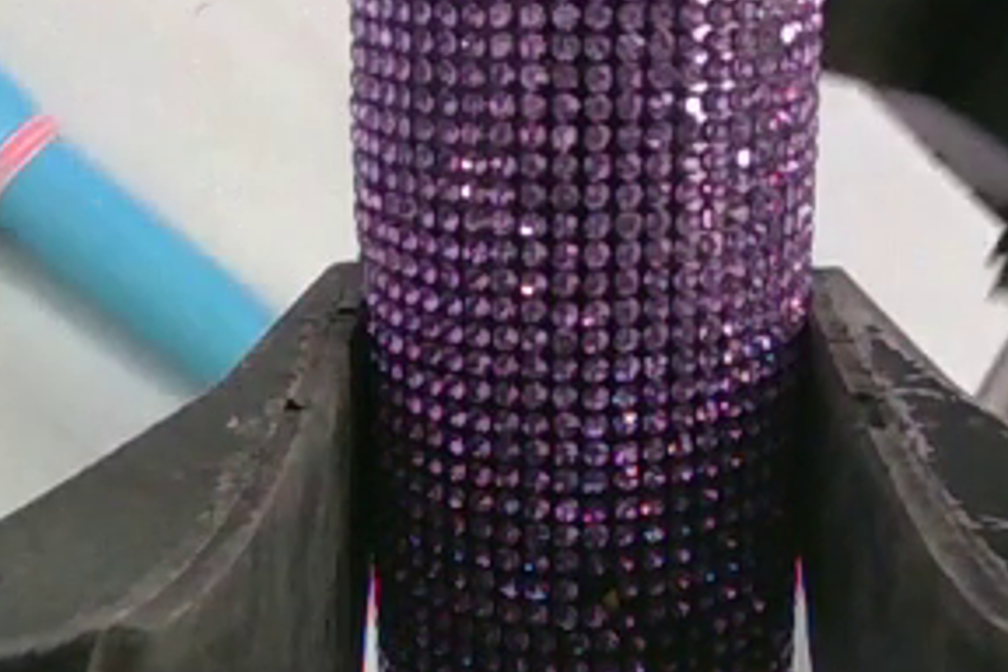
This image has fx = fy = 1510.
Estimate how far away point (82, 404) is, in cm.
47.5
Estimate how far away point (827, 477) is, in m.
0.117
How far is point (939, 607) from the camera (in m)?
0.083
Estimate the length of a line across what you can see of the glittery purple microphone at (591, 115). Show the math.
Actual span: about 3.6 cm
Opposite edges: (355, 115), (813, 115)
Span in the image = 813 - 355 = 458 px
